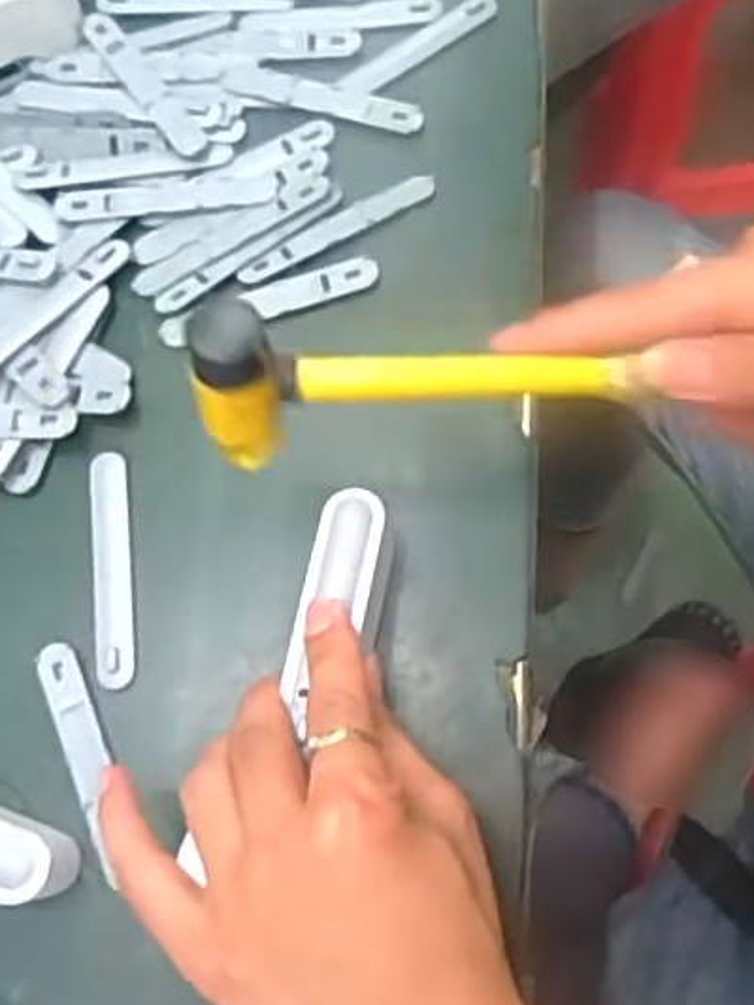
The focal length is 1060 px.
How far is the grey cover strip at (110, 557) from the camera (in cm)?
41.9
